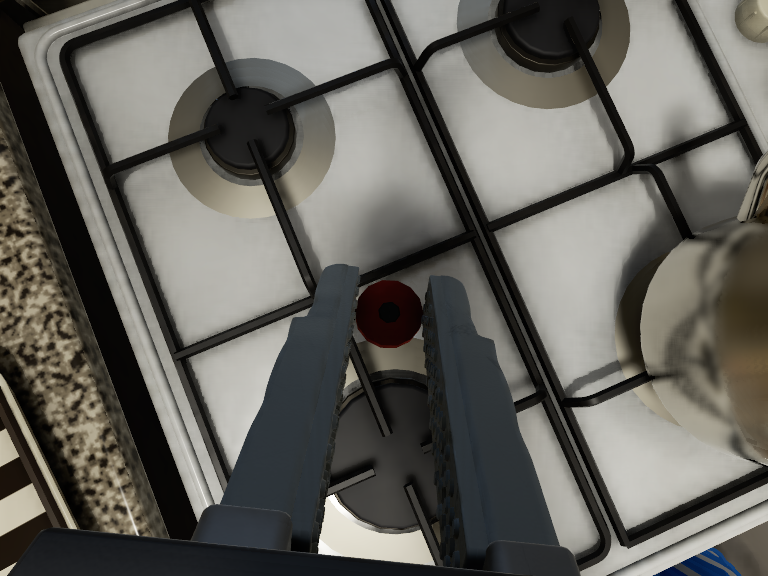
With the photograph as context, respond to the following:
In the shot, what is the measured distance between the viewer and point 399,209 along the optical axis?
1.196ft

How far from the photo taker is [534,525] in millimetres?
79

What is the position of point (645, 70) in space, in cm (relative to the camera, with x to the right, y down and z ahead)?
(19.0, -15.8, 38.1)

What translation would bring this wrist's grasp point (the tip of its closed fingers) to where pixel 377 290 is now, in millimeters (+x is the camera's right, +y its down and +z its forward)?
(-4, -1, 2)

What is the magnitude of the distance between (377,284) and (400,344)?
2.1 centimetres

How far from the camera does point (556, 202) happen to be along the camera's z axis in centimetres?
35.7

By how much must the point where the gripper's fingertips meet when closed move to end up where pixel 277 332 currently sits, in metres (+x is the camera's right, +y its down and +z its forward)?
(-0.074, 0.028, 0.185)

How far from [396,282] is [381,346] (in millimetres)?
21

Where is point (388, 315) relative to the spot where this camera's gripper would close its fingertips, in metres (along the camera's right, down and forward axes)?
(-0.001, 0.007, -0.001)

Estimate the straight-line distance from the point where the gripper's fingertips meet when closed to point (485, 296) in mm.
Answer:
204

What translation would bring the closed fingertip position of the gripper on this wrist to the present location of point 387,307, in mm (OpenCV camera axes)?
(-1, 4, 0)

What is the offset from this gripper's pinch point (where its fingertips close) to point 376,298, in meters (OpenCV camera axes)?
(-0.005, 0.001, 0.001)

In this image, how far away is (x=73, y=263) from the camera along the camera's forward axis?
40.4cm

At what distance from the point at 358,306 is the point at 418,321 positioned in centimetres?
2.0

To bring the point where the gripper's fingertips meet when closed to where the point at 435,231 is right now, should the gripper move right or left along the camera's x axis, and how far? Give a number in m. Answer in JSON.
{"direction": "right", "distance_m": 0.033}

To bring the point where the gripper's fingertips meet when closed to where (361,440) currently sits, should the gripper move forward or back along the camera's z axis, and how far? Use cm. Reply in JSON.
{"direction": "forward", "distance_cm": 16.1}

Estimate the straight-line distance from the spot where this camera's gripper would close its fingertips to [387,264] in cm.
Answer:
18.4

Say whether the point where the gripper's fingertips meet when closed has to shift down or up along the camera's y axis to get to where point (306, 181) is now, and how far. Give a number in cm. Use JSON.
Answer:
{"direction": "up", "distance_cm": 7.6}

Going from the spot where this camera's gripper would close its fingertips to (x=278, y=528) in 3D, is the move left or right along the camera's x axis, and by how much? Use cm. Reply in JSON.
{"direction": "left", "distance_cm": 1.7}

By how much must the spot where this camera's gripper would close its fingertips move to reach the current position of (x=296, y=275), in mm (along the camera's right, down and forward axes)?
(-62, -10, 189)
